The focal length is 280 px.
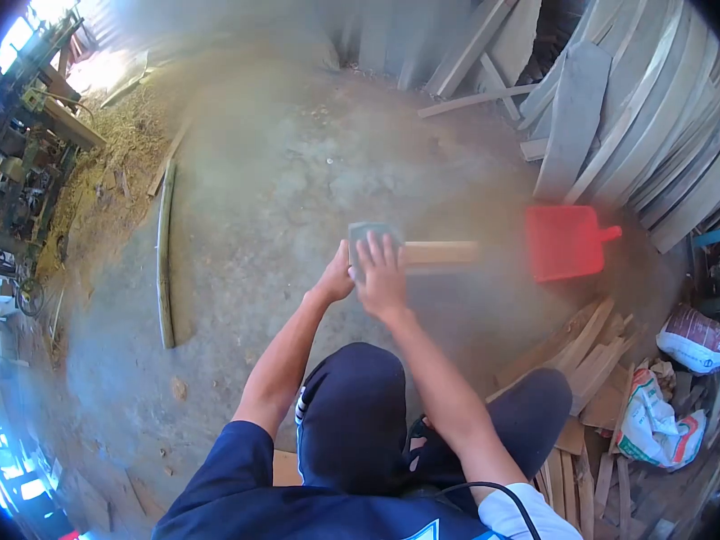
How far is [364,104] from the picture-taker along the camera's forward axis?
866mm

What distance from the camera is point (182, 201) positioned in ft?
2.593

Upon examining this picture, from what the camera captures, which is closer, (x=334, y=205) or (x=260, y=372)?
(x=260, y=372)

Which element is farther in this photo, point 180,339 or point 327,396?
point 180,339

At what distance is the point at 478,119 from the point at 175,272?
1.195 meters

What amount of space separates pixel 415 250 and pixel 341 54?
834 millimetres

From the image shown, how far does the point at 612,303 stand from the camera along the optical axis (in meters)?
0.739

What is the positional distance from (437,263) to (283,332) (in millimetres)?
501

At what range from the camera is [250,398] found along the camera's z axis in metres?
0.336

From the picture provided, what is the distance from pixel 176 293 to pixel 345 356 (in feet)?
2.147

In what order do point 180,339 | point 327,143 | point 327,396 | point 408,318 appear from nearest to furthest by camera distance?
point 327,396
point 408,318
point 180,339
point 327,143

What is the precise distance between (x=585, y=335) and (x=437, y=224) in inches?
25.10

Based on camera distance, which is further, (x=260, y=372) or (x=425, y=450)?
(x=425, y=450)

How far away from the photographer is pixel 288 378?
39.0cm

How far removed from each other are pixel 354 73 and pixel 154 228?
928mm

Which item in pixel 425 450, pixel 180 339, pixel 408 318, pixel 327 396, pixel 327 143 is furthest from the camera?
pixel 327 143

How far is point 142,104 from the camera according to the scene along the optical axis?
810 millimetres

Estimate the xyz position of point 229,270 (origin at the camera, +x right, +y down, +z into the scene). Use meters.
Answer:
(-0.385, -0.001, 0.753)

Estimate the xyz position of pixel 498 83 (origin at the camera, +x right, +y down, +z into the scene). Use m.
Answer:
(0.530, -0.718, 0.791)

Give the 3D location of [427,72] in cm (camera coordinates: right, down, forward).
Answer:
(25.7, -76.2, 85.1)

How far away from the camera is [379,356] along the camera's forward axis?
0.380 meters

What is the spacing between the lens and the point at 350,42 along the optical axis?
84.2cm

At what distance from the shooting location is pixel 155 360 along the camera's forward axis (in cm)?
69.0
